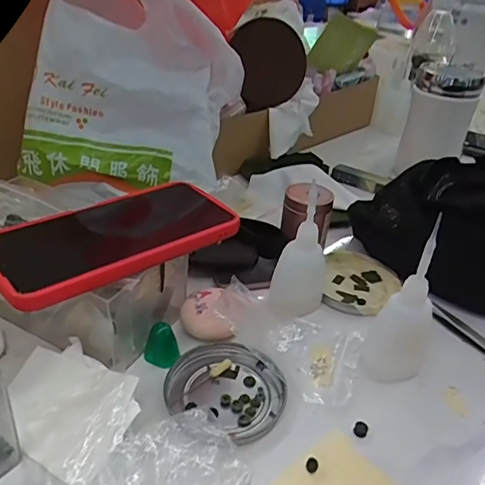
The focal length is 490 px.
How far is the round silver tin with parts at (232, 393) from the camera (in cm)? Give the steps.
Opposite edges: (173, 364), (281, 414)
Real size ≈ 8.1 cm
Size in the image = √((281 − 173)² + (414 − 364)²) = 119 px
Distance from the camera = focal length × real size / size in the image = 490 × 8.1 / 119 = 33.4 cm
